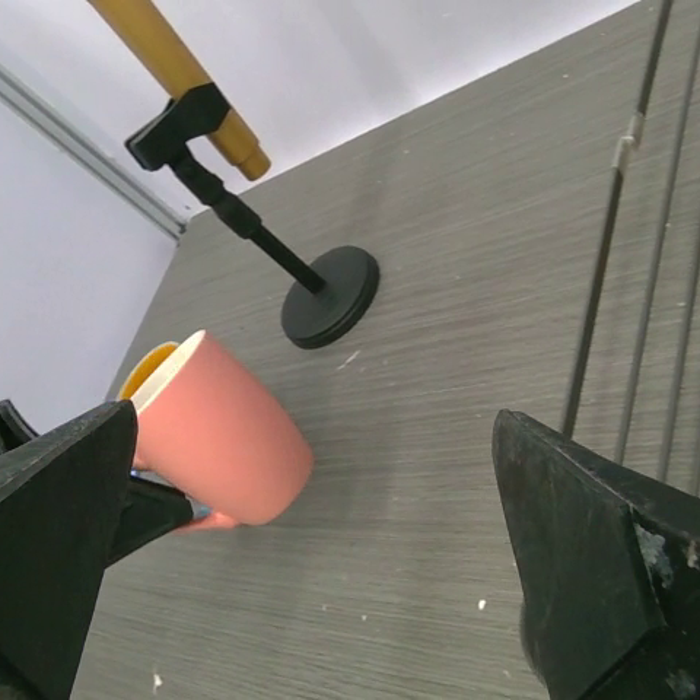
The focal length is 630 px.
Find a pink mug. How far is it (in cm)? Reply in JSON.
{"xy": [220, 441], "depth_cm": 34.5}
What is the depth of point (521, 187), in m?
0.507
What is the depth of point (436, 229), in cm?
55.1
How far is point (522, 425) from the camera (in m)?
0.131
